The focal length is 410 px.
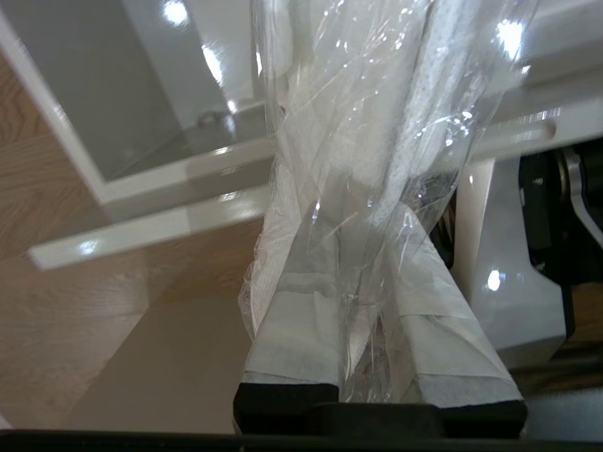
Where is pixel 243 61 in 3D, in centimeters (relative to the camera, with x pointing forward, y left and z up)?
(42.2, 5.9, 16.8)

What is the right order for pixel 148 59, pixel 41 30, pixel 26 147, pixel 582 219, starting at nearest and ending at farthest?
pixel 41 30
pixel 148 59
pixel 582 219
pixel 26 147

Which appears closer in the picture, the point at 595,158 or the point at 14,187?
the point at 595,158

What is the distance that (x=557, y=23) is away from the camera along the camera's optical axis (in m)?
0.331

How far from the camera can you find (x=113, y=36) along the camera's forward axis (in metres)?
0.390

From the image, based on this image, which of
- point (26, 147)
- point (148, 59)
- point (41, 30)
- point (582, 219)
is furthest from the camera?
point (26, 147)

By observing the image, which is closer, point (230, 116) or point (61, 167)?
point (230, 116)

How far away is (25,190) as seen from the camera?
110.6 cm

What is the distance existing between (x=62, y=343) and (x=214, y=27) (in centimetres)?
127.1

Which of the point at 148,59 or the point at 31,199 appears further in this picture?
the point at 31,199

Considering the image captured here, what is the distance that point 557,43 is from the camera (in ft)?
1.109

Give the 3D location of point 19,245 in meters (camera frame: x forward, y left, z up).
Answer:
(1.188, 0.801, -0.057)

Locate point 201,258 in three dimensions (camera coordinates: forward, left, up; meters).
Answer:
(1.090, 0.263, -0.086)

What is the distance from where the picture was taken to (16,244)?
1.196m

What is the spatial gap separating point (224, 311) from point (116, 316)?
1.333 ft

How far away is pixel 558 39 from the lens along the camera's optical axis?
0.337 m

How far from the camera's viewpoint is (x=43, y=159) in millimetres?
1048

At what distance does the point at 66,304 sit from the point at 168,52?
108.8 cm

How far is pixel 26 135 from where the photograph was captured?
1023 millimetres

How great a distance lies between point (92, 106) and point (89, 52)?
0.050m

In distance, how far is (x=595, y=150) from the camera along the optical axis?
582mm

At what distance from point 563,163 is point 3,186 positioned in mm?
1297

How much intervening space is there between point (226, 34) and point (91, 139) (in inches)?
6.77
